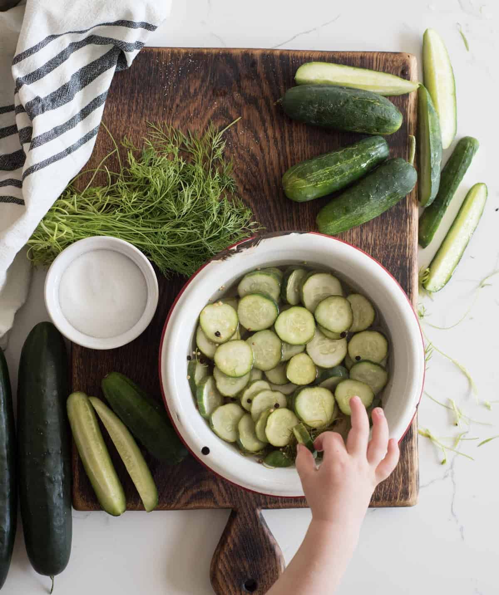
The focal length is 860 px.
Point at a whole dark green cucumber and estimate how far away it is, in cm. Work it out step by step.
Location: (44, 449)
Edge pixels: (40, 322), (48, 574)
Apparent size = sqrt((48 - 40)**2 + (574 - 322)**2) = 252 px
True size ~ 22.2 cm
Distance from the camera = focal length * true size / apparent size = 860 * 22.2 / 252 = 75.8 cm
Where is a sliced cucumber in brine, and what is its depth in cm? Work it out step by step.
Location: (319, 289)
Edge pixels: (301, 299), (336, 278)
Apparent size = sqrt((336 - 301)**2 + (299 - 278)**2) = 41 px
True size ~ 3.5 cm
Distance from the camera = focal length * true size / apparent size = 860 * 3.5 / 41 = 73.4 cm
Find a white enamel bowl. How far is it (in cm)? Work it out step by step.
Location: (280, 255)
Edge pixels: (166, 406), (401, 288)
Apparent size = sqrt((401 - 166)**2 + (406 - 288)**2) = 263 px
True size ~ 21.7 cm
Distance from the camera = focal length * true size / apparent size = 860 * 21.7 / 263 = 71.0 cm
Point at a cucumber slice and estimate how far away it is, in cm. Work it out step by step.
Location: (353, 78)
Edge pixels: (297, 70), (416, 86)
Apparent size = sqrt((416 - 297)**2 + (86 - 70)**2) = 120 px
True size ~ 10.9 cm
Distance from the camera = focal length * true size / apparent size = 860 * 10.9 / 120 = 78.1 cm
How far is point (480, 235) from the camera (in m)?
0.85
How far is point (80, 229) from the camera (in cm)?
75.2
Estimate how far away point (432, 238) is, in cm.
82.4
